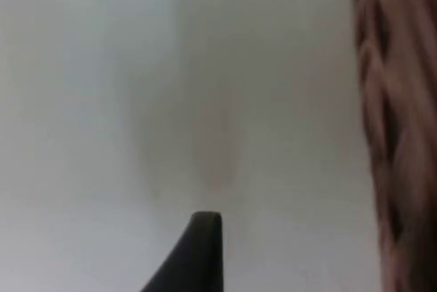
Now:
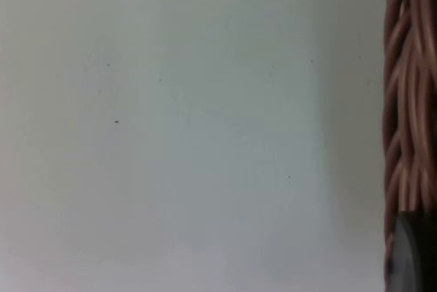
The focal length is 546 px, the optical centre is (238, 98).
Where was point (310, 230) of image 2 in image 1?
out of view
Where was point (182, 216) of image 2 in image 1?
out of view
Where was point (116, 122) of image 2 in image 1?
out of view
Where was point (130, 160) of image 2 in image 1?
out of view
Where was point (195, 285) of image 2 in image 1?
out of view
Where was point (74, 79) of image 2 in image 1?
out of view
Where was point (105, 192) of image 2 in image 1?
out of view
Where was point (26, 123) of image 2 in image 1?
out of view
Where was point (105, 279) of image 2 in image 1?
out of view
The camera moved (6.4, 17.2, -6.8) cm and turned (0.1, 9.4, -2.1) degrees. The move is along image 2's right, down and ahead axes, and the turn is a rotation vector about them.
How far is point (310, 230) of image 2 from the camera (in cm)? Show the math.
Same point in image 1: out of view, so can't triangulate
Depth by eye: about 29.9 cm
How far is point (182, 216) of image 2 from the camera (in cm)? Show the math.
Same point in image 1: out of view, so can't triangulate
Depth by eye: about 26.9 cm
